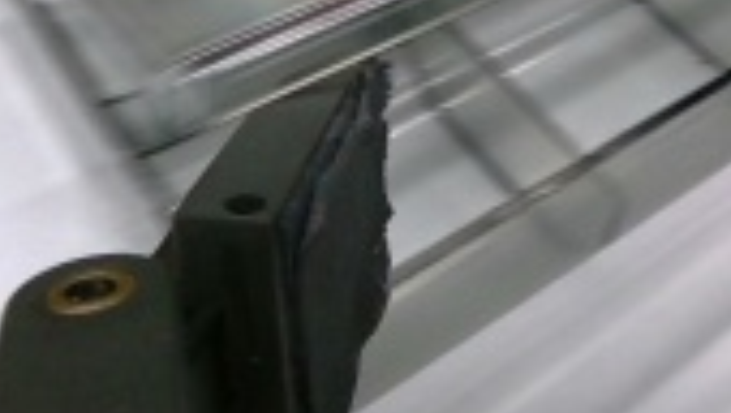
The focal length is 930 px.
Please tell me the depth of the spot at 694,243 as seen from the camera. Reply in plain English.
The estimated depth of the spot at 694,243 from the camera is 167 millimetres.
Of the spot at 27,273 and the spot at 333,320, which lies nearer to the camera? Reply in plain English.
Of the spot at 27,273 and the spot at 333,320, the lower depth value goes to the spot at 333,320.
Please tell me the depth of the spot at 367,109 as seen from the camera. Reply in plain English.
The estimated depth of the spot at 367,109 from the camera is 96 millimetres.
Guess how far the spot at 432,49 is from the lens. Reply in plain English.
From the look of it, the spot at 432,49 is 194 millimetres from the camera.
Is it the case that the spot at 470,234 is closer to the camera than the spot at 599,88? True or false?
true
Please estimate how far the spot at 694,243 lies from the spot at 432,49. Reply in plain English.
The distance from the spot at 694,243 to the spot at 432,49 is 67 millimetres.
